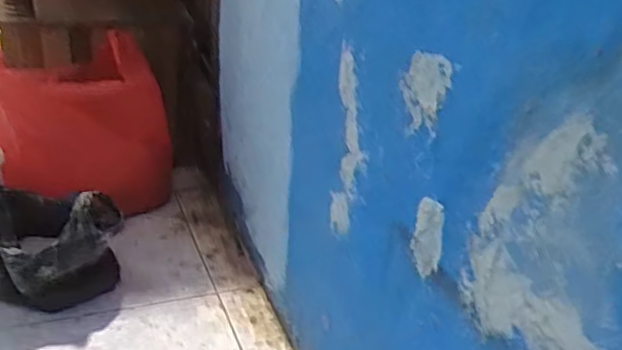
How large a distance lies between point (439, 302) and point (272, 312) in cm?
59.1

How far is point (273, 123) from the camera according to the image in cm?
129.2

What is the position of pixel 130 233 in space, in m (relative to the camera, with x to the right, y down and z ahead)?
(-0.411, 0.134, 1.479)

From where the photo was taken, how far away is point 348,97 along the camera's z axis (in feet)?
2.58

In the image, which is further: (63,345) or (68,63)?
(68,63)

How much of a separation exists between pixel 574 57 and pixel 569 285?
162 millimetres

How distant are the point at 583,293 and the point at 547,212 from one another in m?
0.06

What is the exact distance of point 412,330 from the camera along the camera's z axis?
0.69 m

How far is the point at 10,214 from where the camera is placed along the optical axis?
122.9cm

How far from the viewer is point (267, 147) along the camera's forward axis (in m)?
1.33

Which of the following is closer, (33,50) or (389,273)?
(389,273)

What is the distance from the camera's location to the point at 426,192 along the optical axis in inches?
25.22

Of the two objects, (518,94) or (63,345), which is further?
(63,345)

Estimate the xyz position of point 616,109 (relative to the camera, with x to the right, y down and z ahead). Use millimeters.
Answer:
(195, -42, 414)

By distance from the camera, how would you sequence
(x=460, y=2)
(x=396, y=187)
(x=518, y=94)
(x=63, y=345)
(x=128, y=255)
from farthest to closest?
(x=128, y=255) > (x=63, y=345) > (x=396, y=187) > (x=460, y=2) > (x=518, y=94)

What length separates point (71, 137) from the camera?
1.36m

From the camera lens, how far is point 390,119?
72.1 cm

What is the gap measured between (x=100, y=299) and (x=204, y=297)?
19.8 centimetres

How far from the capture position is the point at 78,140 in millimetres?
1377

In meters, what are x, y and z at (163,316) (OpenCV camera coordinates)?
(-0.264, 0.254, 1.158)

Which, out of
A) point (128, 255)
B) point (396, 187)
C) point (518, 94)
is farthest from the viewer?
point (128, 255)

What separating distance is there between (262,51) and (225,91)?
0.771ft

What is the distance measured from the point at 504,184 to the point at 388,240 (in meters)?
0.23
